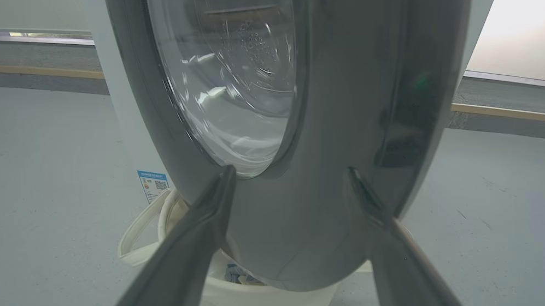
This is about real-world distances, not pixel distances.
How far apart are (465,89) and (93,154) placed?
150.4 cm

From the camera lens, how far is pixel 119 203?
2.388 ft

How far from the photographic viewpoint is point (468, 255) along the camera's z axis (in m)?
0.60

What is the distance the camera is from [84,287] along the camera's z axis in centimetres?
54.3

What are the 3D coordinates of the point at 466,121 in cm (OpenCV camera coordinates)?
(82.6, -13.4, 107.6)

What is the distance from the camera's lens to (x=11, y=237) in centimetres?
63.7

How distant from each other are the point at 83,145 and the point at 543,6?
6.358 feet

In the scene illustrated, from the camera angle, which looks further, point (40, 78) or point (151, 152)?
point (40, 78)

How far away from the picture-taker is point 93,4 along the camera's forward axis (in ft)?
1.29

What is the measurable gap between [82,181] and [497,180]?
4.175ft

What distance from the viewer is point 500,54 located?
1186 mm

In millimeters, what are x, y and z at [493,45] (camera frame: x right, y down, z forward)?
(1061, -517, 1168)

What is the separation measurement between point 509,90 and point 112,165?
5.522 feet

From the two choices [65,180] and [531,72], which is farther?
[531,72]

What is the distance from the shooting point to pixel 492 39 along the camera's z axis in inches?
45.30

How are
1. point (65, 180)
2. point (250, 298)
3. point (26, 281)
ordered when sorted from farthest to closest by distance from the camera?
point (65, 180), point (26, 281), point (250, 298)

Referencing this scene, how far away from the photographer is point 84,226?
66.9cm

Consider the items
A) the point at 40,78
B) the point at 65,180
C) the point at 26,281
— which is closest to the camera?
the point at 26,281

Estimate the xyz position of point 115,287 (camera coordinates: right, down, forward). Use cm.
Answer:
(-30.2, 26.0, 54.5)

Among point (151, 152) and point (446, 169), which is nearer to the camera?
point (151, 152)

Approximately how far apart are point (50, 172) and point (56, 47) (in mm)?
932

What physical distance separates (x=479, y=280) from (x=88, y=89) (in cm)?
158.0

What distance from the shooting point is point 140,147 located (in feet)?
1.85
